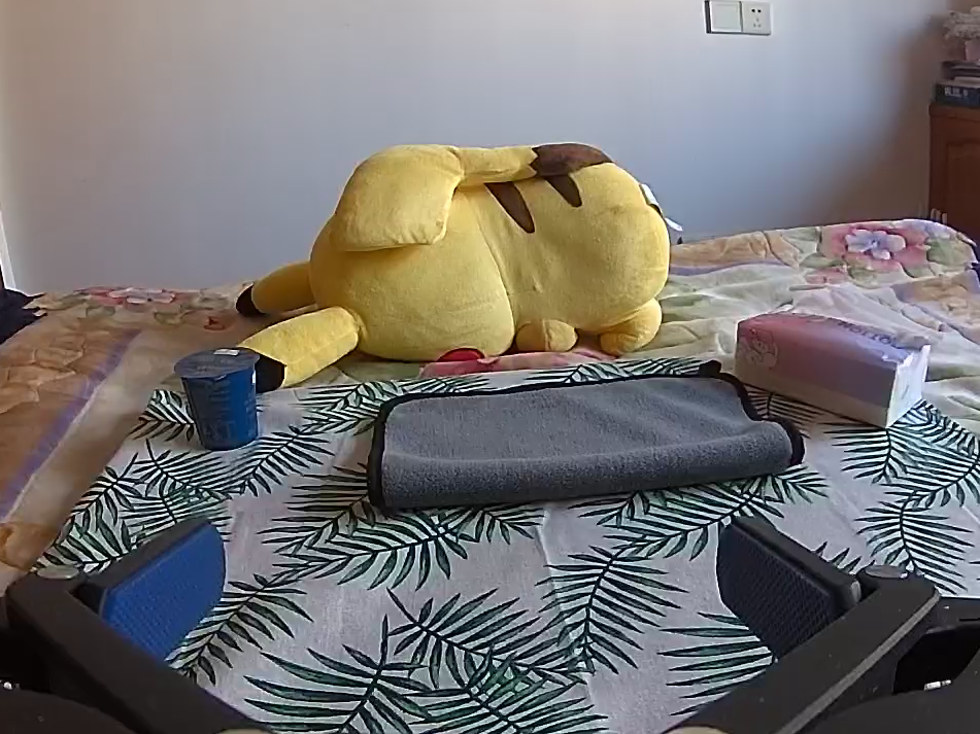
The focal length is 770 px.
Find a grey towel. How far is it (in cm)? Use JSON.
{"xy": [578, 443], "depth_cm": 54.5}
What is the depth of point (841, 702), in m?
0.062
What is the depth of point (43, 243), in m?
1.779
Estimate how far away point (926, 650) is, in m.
0.076
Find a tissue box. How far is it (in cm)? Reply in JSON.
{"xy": [831, 371], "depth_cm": 57.5}
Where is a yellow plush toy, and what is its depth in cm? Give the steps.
Position in the image: (485, 263)
Edge pixels: (445, 145), (464, 347)
Size in pixels = √((464 - 445)² + (347 - 145)²) = 203 px
Physical size ≈ 21.5 cm
Depth = focal length × physical size / size in pixels = 770 × 21.5 / 203 = 81.6 cm
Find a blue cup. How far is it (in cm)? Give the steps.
Position in the image: (217, 402)
Edge pixels: (216, 350), (216, 449)
Size in pixels = 449 - 350 = 99 px
Physical size ≈ 7.8 cm
Depth = focal length × physical size / size in pixels = 770 × 7.8 / 99 = 60.7 cm
